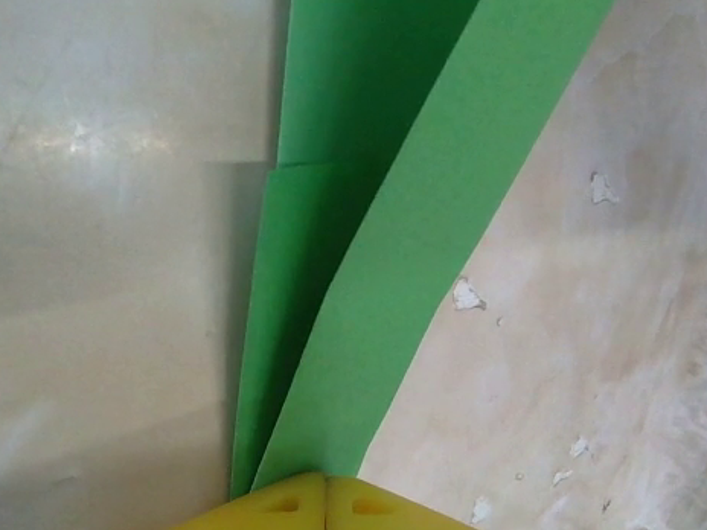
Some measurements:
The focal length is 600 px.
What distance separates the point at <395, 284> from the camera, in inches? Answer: 3.3 inches
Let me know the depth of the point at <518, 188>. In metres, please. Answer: 0.117 metres
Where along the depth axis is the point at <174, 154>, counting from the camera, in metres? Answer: 0.066 metres
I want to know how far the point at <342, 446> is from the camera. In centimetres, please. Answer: 9.0 centimetres
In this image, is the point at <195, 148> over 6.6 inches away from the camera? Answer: no
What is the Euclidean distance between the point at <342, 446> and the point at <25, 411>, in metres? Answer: 0.046 metres
